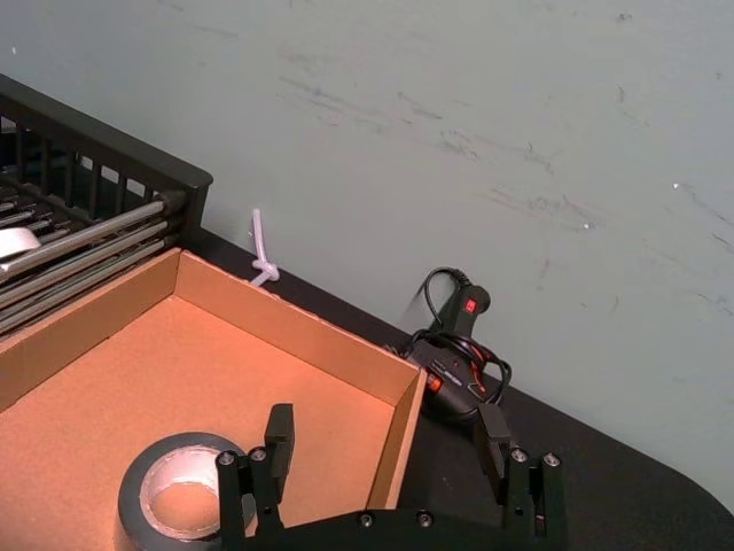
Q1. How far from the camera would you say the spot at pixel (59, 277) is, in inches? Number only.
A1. 9

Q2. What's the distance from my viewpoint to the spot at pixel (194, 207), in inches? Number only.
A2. 13

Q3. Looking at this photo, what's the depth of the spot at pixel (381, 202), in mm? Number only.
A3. 382

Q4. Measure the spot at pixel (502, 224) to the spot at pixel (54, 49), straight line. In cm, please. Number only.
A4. 45

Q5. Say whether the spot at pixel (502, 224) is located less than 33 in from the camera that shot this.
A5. yes

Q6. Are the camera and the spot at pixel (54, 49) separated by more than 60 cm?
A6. no

